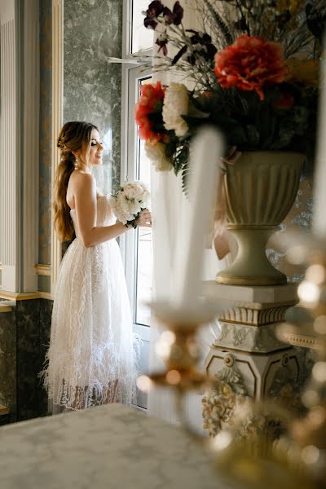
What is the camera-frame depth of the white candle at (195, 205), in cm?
38.1
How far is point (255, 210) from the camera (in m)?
1.513
